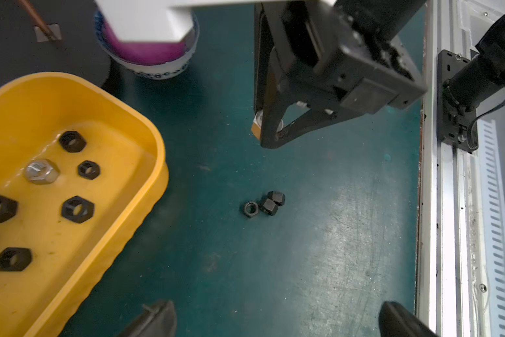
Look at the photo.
The gripper-frame move from the fingertips to the small bowl at (162, 71) is 14cm left, 9cm up and 23cm forward.
